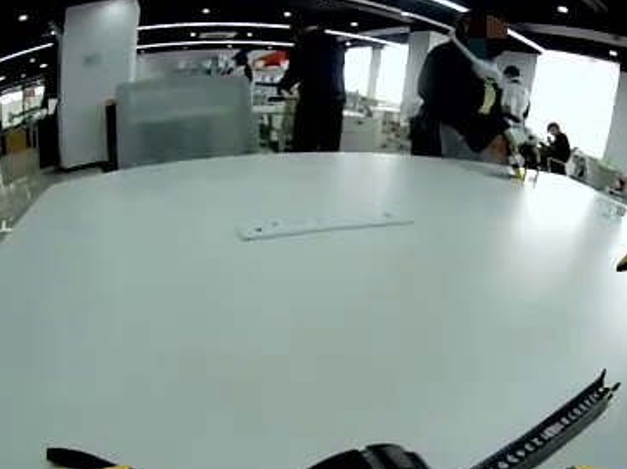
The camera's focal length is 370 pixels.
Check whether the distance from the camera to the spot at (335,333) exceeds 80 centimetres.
No.

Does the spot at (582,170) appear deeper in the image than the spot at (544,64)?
No.

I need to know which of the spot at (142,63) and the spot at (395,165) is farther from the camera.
The spot at (142,63).

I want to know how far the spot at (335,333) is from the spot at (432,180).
73.4 centimetres.

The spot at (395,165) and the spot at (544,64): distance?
557.3 centimetres.

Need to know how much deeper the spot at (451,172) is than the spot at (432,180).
14.7 centimetres.

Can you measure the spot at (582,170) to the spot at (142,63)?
678.2 centimetres.

